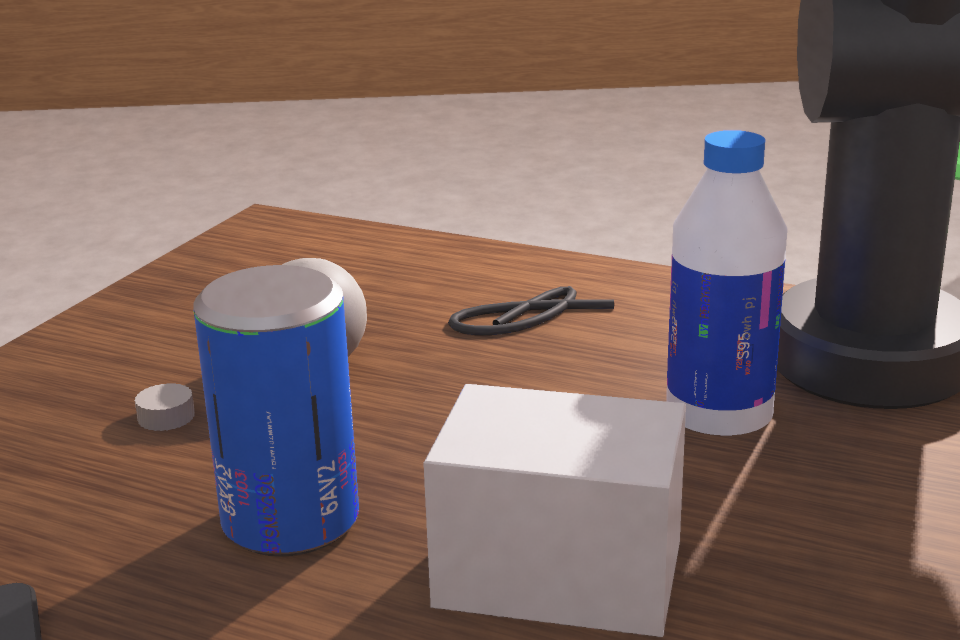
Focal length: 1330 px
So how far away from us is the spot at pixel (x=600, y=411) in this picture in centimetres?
58.0
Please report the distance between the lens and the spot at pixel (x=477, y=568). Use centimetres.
56.2
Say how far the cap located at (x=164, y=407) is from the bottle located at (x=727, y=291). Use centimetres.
30.7
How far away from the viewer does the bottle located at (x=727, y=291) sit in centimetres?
67.1
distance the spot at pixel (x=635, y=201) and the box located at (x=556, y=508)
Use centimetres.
250.1
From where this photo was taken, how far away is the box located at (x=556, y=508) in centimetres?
54.0
